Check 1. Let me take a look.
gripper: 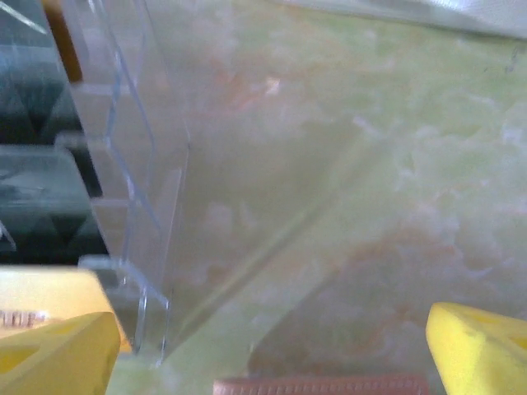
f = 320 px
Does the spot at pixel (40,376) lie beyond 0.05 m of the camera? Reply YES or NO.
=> YES
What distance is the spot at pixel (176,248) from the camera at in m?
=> ~0.140 m
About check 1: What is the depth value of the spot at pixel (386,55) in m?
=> ~0.185 m
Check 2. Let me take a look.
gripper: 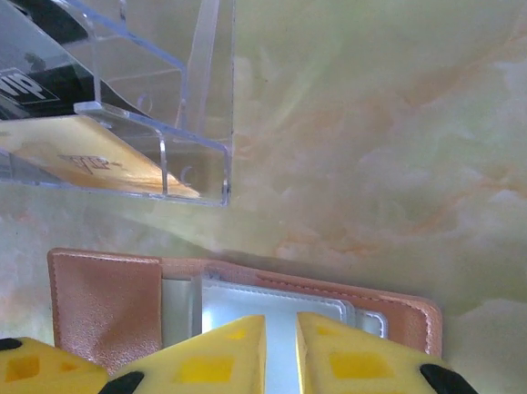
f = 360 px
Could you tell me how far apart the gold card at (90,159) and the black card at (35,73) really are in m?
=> ~0.035 m
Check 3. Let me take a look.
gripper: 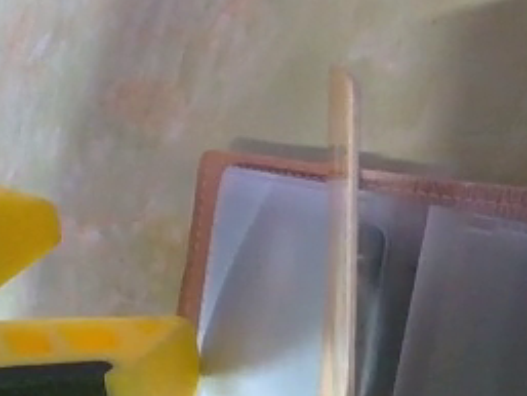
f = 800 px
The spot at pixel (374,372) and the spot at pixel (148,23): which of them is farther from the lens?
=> the spot at pixel (148,23)
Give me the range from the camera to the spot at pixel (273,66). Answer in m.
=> ~0.189 m
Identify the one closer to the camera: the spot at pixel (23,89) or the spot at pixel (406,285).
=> the spot at pixel (406,285)
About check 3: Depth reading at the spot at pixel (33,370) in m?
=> ~0.137 m
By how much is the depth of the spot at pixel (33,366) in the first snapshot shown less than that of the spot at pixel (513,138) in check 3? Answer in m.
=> 0.060 m
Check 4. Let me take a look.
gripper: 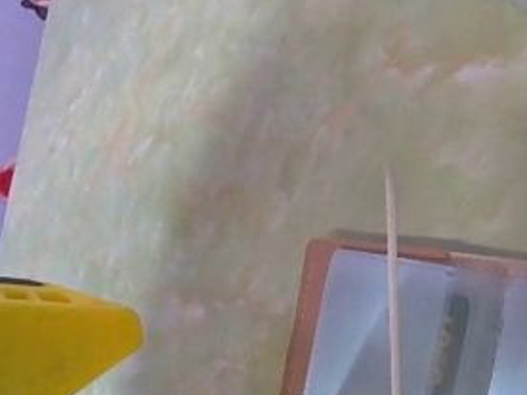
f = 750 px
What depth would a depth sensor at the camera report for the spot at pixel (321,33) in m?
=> ~0.258 m
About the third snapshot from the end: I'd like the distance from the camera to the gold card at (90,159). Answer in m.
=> ~0.129 m
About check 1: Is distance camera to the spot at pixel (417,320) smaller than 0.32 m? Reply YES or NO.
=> YES
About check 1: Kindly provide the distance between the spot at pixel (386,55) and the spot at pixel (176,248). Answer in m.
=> ~0.158 m
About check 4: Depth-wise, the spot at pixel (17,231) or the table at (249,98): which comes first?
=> the table at (249,98)
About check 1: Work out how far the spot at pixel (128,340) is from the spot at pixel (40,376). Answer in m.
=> ~0.061 m
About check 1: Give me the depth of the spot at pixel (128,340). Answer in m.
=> ~0.123 m
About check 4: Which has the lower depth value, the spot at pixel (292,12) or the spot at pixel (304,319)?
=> the spot at pixel (304,319)
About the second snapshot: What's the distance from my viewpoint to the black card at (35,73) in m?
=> ~0.103 m
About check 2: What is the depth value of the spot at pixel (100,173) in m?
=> ~0.141 m
